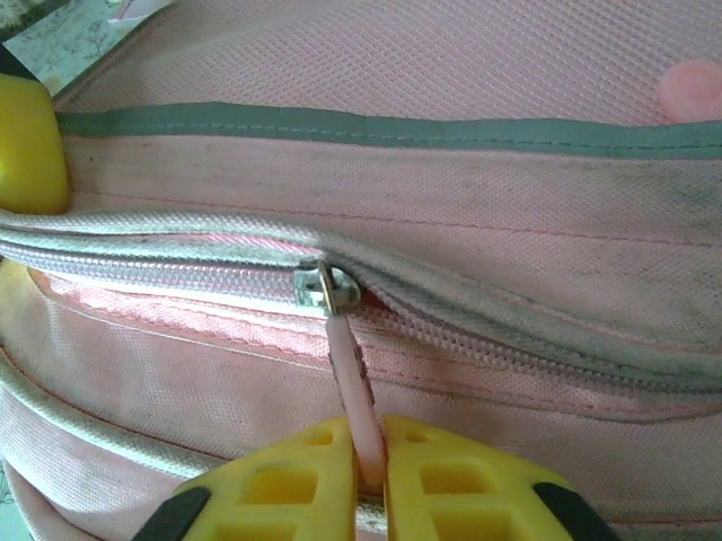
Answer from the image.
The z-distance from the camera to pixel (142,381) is 10 cm.
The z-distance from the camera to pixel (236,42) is 13 cm.
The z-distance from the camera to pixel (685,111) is 9 cm.
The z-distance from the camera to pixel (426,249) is 9 cm.
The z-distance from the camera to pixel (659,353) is 8 cm.
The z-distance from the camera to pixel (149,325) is 10 cm.
